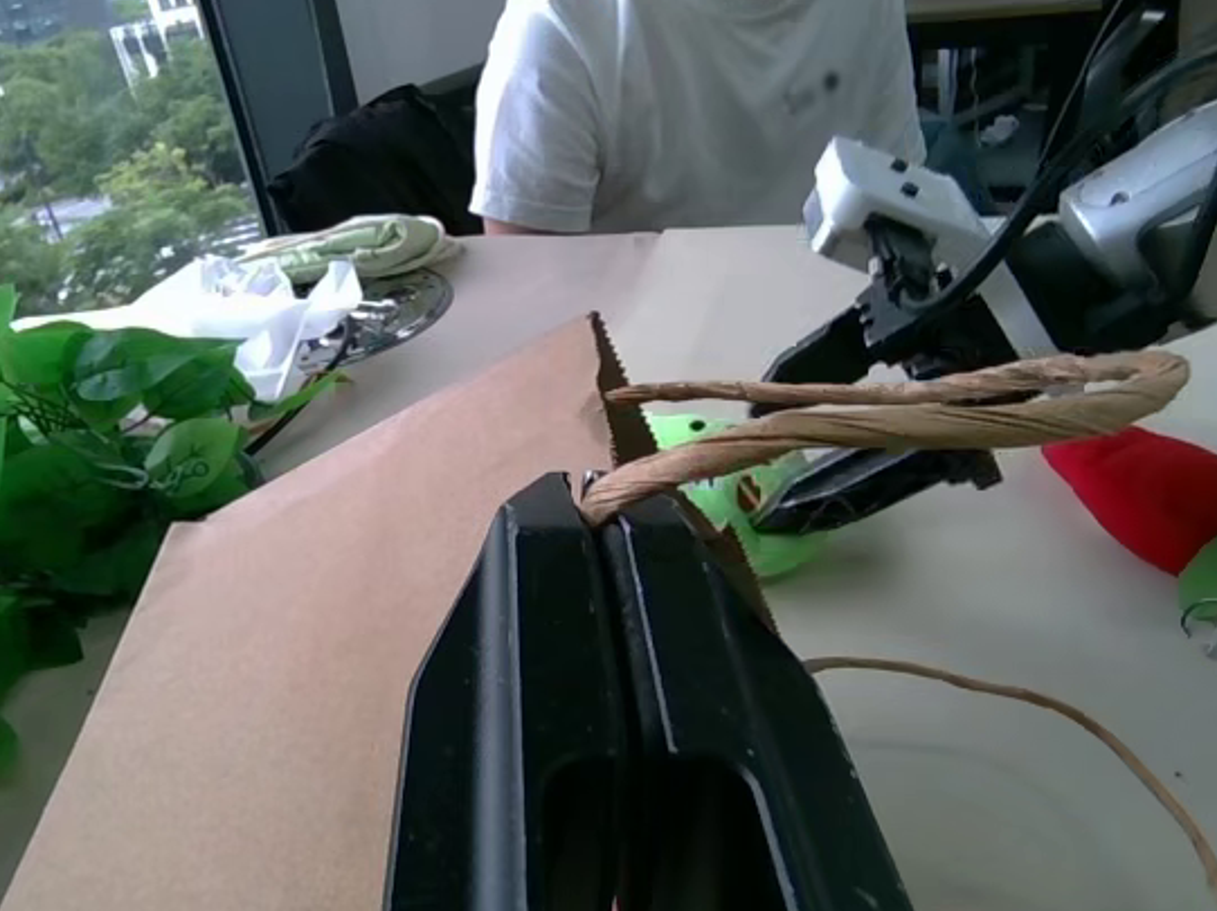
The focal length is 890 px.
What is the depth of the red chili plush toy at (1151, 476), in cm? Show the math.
True size ≈ 4.0 cm
Opposite edges: (1101, 520), (1189, 444)
Apparent size = √((1189 - 1101)² + (520 - 444)²) = 116 px
Distance = focal length · true size / apparent size = 890 · 4.0 / 116 = 30.7 cm
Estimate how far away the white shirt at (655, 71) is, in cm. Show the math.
True size ≈ 43.2 cm
Opposite edges: (482, 77), (910, 63)
Apparent size = √((910 - 482)² + (77 - 63)²) = 428 px
Distance = focal length · true size / apparent size = 890 · 43.2 / 428 = 89.8 cm
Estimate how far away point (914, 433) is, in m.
0.080
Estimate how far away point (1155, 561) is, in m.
0.300
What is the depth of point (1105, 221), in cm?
26.4
